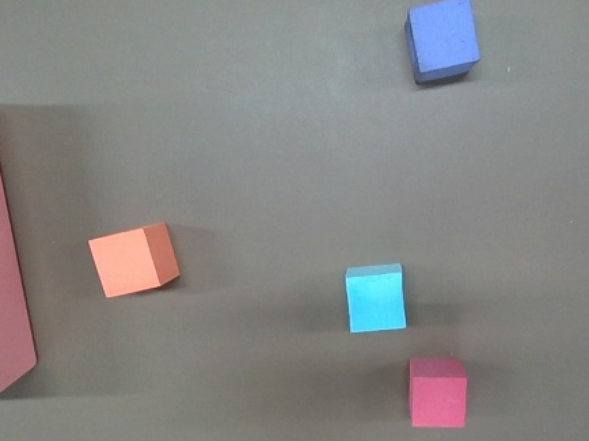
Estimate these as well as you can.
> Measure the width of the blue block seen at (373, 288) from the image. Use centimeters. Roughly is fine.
6 cm
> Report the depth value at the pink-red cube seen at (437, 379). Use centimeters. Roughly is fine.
56 cm
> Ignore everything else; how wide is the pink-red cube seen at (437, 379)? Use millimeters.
60 mm
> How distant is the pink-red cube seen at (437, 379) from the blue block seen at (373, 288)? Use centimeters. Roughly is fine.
12 cm
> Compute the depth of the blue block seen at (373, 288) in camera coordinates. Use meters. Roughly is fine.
0.54 m
